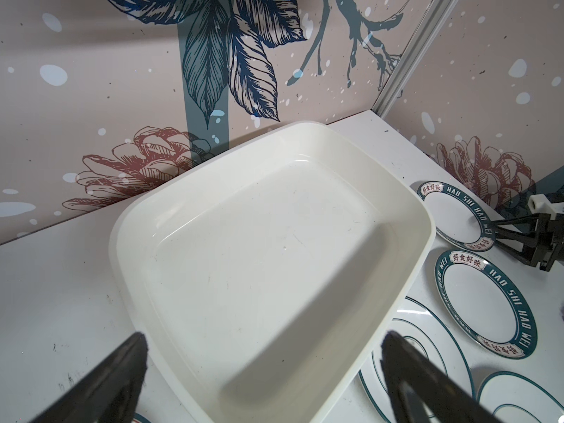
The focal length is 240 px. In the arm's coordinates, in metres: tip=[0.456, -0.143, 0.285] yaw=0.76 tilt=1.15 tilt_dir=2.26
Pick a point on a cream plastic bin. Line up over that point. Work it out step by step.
Cream plastic bin: pixel (268, 256)
Where the gripper would land: (227, 391)
Offset right in the picture: about 0.055 m
Offset up in the picture: about 0.173 m
Picture right, in the arm's axes = (cos(yaw), sin(yaw)) = (cos(0.76), sin(0.76)) = (0.725, 0.689)
Picture up, in the arm's axes = (-sin(yaw), cos(yaw)) = (-0.689, 0.725)
Move = offset right * picture right + offset up * picture up = 0.055 * (0.725, 0.689) + 0.173 * (-0.689, 0.725) = (-0.079, 0.163) m
Target = tip + move = (0.456, -0.143) + (-0.079, 0.163) = (0.377, 0.020) m
Length of the move = sqrt((-0.079)^2 + 0.163^2) = 0.181 m
Lined up to begin with (within 0.02 m)? 0.181 >= 0.02, so no
